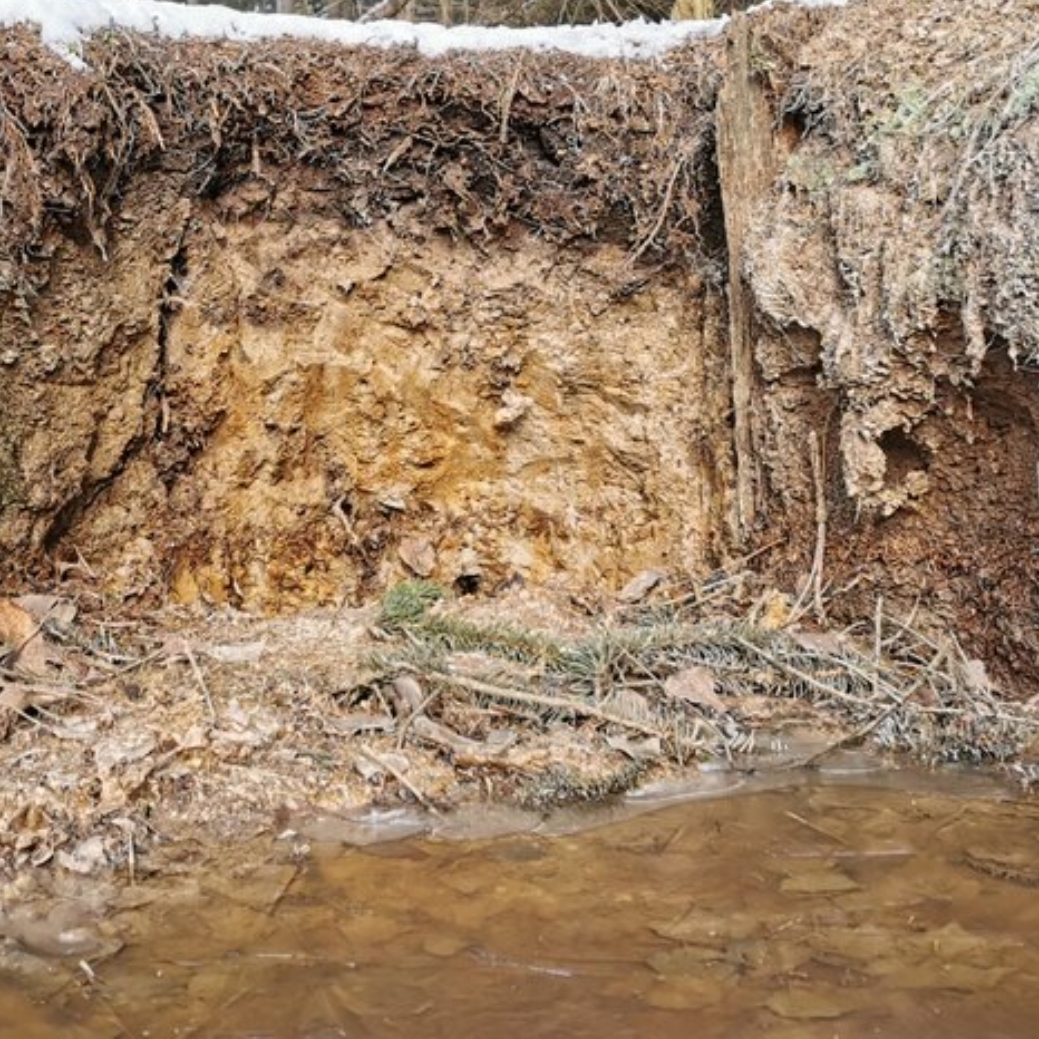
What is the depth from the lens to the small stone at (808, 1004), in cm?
284.8
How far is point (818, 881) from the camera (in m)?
3.404
